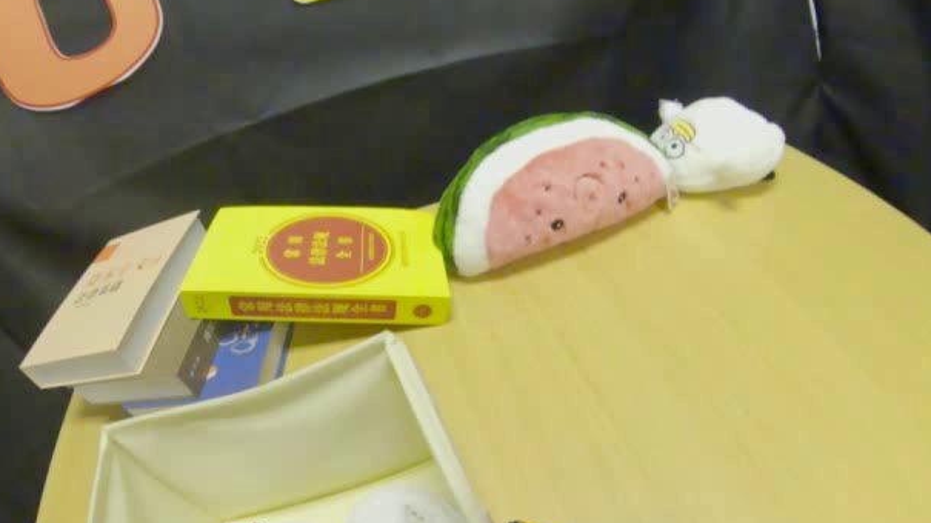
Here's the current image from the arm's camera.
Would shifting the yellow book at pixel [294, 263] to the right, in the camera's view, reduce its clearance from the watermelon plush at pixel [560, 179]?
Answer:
yes
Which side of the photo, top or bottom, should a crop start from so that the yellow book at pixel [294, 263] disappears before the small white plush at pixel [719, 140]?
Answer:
bottom
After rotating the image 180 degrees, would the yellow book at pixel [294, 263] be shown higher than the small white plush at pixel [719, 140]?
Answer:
yes
